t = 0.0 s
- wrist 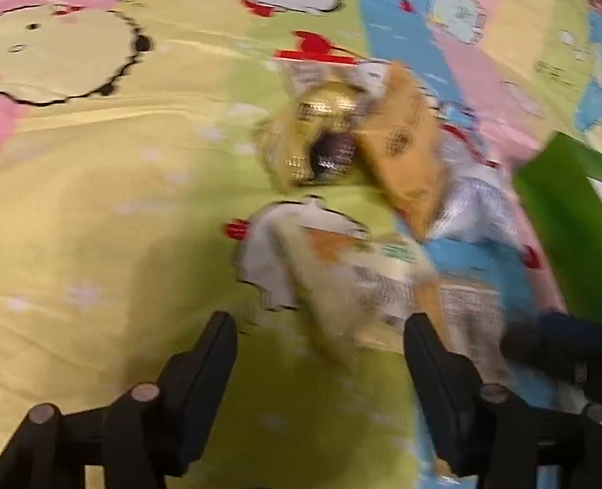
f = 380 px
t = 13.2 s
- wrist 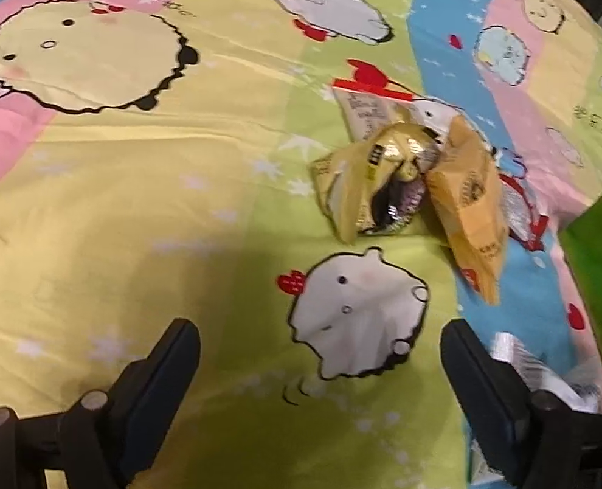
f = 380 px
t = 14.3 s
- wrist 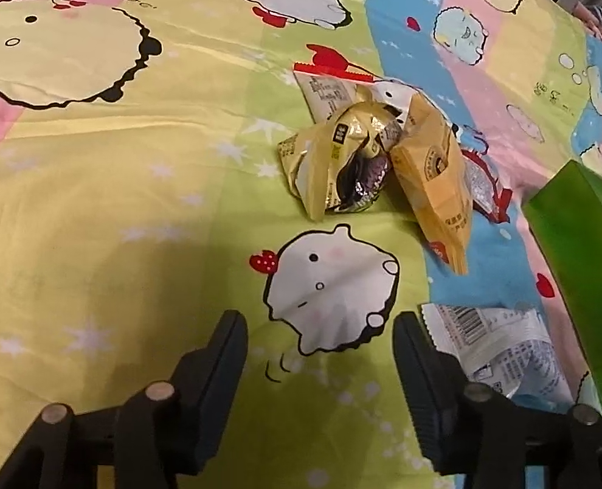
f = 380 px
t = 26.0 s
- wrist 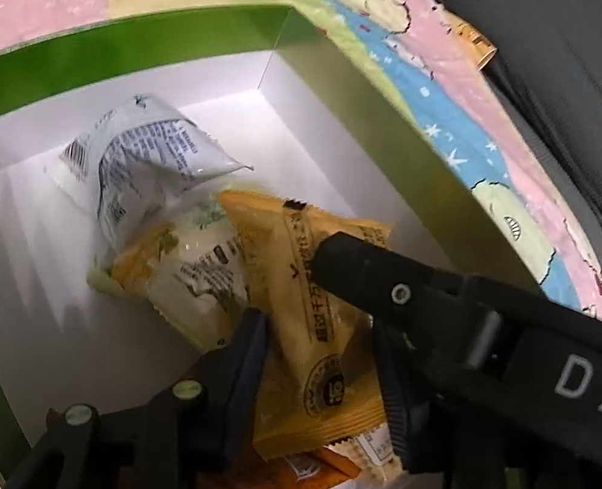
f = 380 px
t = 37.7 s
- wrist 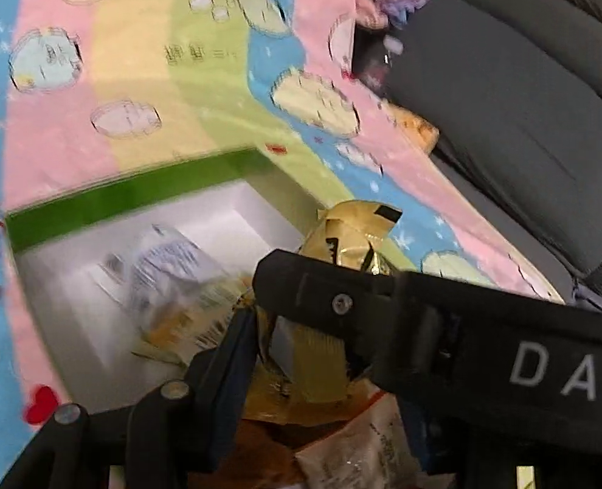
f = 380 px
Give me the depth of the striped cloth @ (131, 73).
Approximately 43.9 cm.
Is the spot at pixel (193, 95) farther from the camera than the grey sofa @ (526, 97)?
No.
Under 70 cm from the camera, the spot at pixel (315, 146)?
Yes.
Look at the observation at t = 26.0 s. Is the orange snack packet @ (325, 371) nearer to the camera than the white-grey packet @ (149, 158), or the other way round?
The orange snack packet.
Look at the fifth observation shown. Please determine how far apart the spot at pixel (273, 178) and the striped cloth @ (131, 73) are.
Approximately 32.2 cm.
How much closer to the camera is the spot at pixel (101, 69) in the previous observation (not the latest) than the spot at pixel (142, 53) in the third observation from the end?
5.6 cm.
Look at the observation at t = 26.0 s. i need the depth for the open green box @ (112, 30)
Approximately 13.1 cm.
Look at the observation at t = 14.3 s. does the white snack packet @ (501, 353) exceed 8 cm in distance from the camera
Yes.
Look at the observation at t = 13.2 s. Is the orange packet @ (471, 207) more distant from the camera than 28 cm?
No.
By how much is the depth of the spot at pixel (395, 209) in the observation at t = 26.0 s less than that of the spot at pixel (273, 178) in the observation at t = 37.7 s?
9.0 cm.
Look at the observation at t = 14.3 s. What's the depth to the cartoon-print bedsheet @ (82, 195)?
Approximately 14.0 cm.
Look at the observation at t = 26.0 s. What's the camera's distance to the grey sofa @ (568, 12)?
Approximately 42.6 cm.
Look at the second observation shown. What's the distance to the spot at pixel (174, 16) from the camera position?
Approximately 23.3 cm.
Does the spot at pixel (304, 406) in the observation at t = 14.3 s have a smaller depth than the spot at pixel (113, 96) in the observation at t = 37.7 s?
Yes.
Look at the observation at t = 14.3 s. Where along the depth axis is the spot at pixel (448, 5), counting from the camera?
Approximately 45.1 cm.
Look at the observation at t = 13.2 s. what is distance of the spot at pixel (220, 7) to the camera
Approximately 26.6 cm.
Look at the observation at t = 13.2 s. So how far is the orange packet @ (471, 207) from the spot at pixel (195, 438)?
Approximately 15.5 cm.
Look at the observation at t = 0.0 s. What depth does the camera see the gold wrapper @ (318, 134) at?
Approximately 18.8 cm.
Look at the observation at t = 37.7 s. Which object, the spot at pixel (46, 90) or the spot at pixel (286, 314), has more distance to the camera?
The spot at pixel (46, 90).
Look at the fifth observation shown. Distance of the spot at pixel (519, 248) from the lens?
Approximately 54.7 cm.
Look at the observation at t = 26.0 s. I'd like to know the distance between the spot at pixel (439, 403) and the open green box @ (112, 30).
Approximately 18.2 cm.
